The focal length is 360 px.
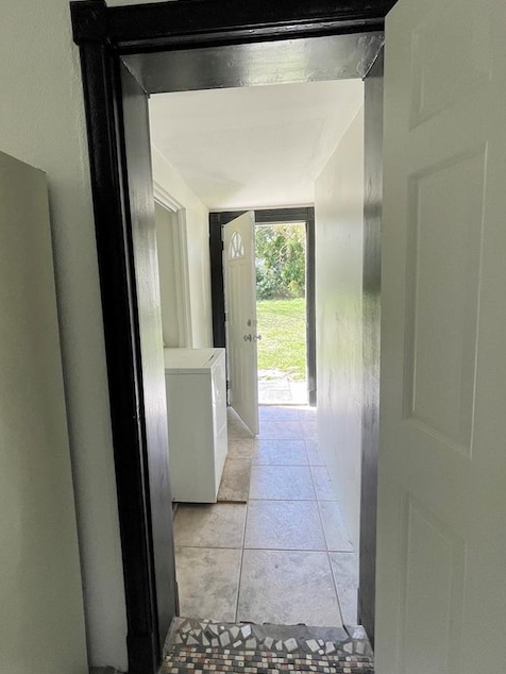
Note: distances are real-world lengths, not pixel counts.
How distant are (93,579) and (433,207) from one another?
1.43m

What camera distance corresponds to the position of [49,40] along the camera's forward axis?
0.91 m

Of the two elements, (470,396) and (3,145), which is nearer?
(470,396)

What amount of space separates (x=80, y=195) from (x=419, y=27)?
89cm

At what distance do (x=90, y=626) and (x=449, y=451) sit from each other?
4.09 ft

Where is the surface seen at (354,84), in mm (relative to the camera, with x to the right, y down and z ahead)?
(425, -1074, 1541)

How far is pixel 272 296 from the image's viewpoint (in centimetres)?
465

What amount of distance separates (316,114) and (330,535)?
2.25 meters

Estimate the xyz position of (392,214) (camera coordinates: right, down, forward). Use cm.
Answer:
(34, -31, 92)

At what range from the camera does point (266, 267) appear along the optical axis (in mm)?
4590

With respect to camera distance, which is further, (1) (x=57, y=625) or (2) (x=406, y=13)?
(1) (x=57, y=625)

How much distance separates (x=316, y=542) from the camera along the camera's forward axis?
205 centimetres

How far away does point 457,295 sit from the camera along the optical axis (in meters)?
0.74

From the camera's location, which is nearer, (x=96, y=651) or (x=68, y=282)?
(x=68, y=282)

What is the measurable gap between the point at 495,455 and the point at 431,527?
0.29m

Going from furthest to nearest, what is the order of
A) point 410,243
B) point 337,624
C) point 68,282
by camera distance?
1. point 337,624
2. point 68,282
3. point 410,243

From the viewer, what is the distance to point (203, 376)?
7.47 feet

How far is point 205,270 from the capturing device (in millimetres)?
3971

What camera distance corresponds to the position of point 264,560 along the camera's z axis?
75.4 inches

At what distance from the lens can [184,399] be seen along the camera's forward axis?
2293 mm

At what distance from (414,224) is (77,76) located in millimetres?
951

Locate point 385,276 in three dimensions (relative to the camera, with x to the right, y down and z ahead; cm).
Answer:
(34, -16, 97)

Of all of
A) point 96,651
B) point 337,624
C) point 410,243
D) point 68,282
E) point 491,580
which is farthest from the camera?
point 337,624
